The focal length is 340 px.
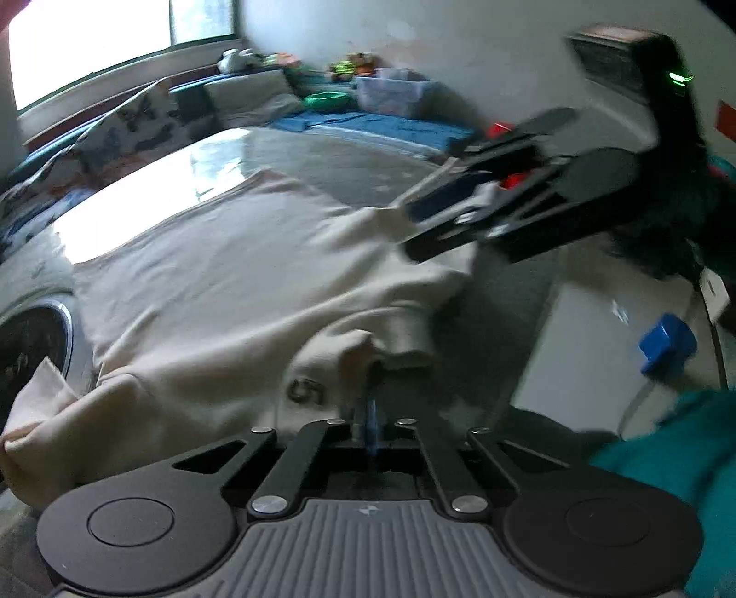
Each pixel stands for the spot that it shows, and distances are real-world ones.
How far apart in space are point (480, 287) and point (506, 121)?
6.202 ft

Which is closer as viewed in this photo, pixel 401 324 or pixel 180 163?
pixel 401 324

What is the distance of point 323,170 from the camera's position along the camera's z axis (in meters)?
0.419

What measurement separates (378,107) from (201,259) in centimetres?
194.8

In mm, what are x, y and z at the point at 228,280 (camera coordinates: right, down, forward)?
(-117, -36, 261)

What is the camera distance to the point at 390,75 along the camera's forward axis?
5.195 ft

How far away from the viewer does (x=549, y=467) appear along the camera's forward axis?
2.86 inches

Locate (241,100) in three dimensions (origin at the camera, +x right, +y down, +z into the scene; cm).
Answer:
(-81.1, -139.0, 166.4)

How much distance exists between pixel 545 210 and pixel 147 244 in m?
0.366

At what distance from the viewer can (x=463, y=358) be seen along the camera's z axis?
21.2cm

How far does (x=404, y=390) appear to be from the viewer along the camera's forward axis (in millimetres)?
197

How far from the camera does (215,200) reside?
35.9cm

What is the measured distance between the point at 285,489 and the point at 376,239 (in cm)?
25.5

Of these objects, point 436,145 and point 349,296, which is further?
point 436,145

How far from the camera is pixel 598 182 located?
0.370 feet

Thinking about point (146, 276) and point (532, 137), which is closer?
point (532, 137)

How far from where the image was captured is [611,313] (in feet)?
4.130

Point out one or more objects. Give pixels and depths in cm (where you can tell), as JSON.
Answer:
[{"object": "round black inset", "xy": [28, 341]}, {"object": "grey star-patterned tabletop", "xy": [350, 157], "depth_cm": 45.4}, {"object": "cream cotton sweatshirt", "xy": [221, 276], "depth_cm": 26.4}]
